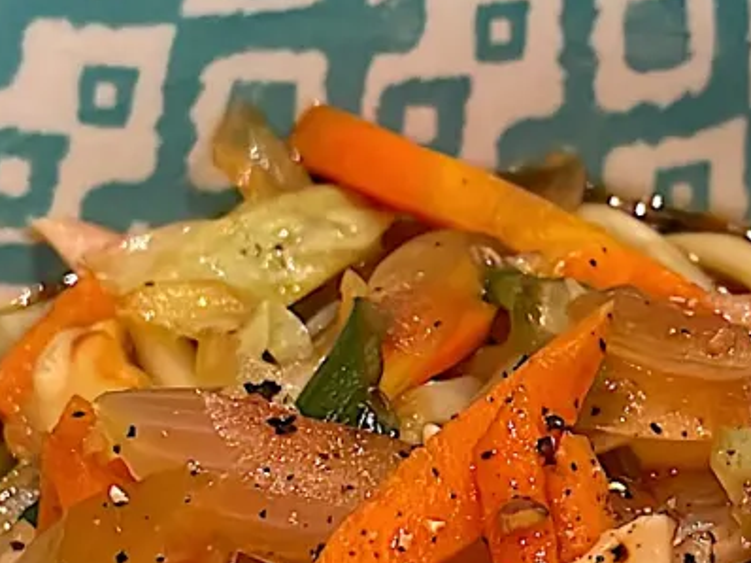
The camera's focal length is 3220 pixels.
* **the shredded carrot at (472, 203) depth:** 35.4 cm.
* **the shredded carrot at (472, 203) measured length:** 4.9 cm.
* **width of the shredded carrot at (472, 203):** 0.6 cm.
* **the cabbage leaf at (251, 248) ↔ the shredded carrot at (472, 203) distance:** 2.5 cm.
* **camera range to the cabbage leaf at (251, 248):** 35.1 cm.
